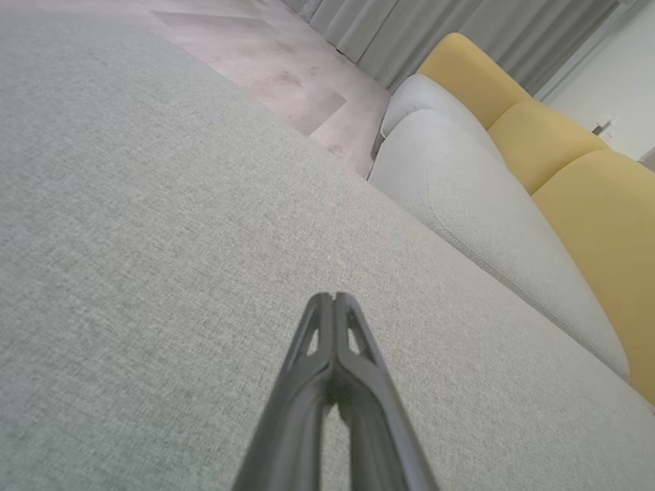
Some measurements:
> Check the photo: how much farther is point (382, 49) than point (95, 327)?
10.7 ft
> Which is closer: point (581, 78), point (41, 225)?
point (41, 225)
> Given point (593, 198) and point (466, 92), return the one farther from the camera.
point (466, 92)
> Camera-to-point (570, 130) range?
5.7 ft
